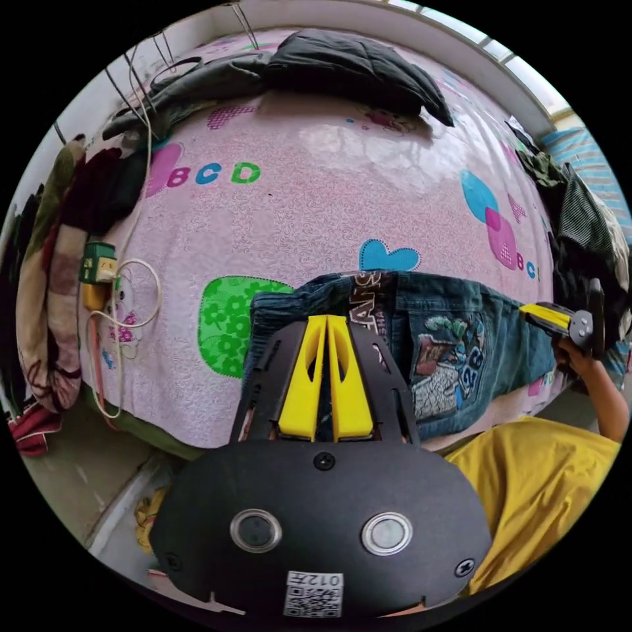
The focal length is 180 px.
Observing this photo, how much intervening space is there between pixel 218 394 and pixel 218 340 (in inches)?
2.76

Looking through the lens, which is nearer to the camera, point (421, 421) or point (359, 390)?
point (359, 390)

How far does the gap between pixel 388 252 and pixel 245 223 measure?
0.182 m

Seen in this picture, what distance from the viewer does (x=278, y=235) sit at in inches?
8.05

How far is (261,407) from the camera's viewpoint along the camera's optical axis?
67mm

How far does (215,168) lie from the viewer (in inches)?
7.31

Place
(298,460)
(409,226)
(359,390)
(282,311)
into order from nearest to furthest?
(298,460) < (359,390) < (282,311) < (409,226)

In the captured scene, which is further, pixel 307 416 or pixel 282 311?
pixel 282 311

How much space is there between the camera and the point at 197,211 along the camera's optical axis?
0.617 feet

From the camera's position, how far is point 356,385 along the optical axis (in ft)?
0.254

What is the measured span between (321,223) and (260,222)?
0.075 meters

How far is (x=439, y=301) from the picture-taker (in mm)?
200

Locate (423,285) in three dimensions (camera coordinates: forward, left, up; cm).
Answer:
(19.7, -12.3, 4.3)

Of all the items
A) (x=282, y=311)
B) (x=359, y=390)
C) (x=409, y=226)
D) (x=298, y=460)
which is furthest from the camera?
(x=409, y=226)

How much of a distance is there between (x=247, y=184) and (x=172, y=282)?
0.528 ft

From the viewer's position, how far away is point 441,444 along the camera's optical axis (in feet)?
0.791

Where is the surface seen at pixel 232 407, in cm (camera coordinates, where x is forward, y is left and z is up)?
(20.9, 11.1, -11.0)

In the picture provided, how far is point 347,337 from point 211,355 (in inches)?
7.06

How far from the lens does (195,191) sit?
185mm

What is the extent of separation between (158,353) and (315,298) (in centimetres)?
22.5

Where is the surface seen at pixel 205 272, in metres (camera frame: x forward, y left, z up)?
(0.195, 0.138, 0.059)

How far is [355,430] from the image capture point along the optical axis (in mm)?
61

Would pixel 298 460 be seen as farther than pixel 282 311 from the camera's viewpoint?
No
